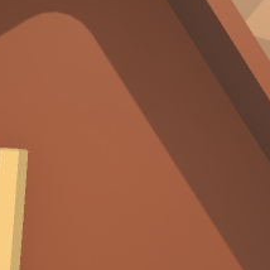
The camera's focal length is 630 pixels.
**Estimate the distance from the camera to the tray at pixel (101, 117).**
12 centimeters

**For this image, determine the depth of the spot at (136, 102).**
12 centimeters

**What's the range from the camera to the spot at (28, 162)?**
12 centimeters

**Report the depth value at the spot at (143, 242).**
12 centimeters

